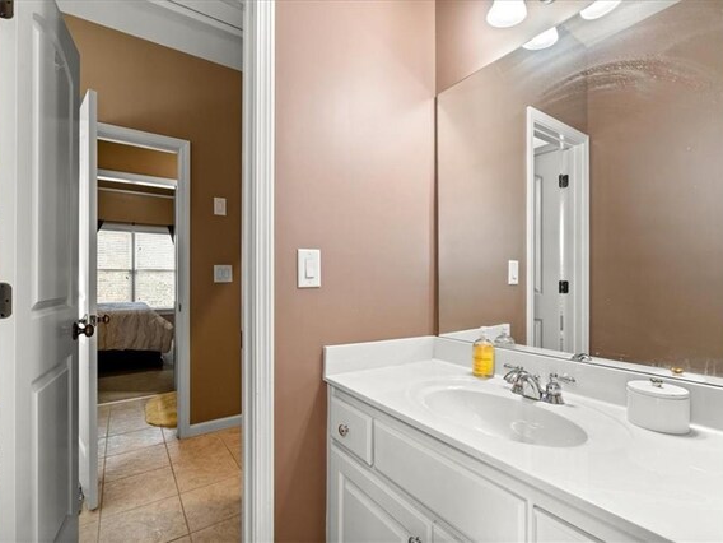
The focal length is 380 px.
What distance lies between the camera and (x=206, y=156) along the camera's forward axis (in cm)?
290

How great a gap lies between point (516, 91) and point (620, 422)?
109 centimetres

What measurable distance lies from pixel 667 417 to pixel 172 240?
7.52m

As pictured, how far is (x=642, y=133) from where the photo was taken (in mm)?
1057

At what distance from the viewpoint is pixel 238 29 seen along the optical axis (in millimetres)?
2702

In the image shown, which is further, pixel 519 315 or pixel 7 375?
pixel 519 315

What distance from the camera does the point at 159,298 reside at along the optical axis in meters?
6.90

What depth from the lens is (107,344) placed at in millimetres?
4372

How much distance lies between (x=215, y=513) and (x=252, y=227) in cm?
154

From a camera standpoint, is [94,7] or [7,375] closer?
[7,375]

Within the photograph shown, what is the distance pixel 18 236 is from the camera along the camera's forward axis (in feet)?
3.33

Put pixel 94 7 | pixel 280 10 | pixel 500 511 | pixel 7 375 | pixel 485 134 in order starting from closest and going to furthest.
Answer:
pixel 500 511 → pixel 7 375 → pixel 280 10 → pixel 485 134 → pixel 94 7

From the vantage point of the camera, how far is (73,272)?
1.53 m

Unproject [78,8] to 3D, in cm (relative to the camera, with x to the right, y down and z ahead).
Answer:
(-178, -165, 237)

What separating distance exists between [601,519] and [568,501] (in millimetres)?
46

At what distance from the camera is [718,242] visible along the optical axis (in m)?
0.91

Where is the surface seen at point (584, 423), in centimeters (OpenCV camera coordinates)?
(54, 37, 95)

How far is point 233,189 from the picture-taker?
302 cm

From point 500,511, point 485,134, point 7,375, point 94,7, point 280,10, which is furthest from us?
point 94,7

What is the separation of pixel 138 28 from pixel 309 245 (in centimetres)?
240

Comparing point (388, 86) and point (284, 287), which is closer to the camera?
point (284, 287)

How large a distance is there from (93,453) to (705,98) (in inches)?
101

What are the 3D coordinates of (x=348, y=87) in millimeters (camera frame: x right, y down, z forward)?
(-50, -667, 1393)
